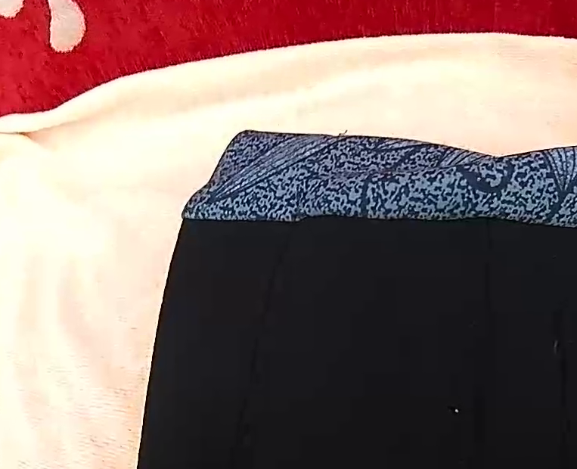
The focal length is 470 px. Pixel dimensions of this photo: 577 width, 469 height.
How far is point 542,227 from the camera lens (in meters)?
0.140

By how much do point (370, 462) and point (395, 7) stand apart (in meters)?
0.158

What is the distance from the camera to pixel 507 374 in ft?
0.389

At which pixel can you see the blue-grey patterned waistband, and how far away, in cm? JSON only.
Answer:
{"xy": [546, 187], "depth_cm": 14.4}

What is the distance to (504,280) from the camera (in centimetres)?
13.5

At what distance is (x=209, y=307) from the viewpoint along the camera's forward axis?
16.4 cm

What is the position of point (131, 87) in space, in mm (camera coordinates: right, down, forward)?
(-78, -74, 213)

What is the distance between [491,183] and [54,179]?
0.731ft

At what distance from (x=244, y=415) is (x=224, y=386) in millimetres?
12

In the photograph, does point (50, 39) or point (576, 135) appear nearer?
point (576, 135)

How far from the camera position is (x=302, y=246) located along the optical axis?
164 mm

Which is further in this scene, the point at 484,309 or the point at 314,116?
the point at 314,116

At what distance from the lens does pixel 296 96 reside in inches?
7.74

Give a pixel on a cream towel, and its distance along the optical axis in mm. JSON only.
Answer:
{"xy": [32, 319], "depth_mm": 200}

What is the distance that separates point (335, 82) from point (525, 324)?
12.2 cm

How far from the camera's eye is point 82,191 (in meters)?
0.229

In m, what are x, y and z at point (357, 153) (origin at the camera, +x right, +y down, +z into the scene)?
(0.025, -0.031, 0.176)

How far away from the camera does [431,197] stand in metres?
0.157

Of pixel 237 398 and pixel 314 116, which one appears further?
pixel 314 116
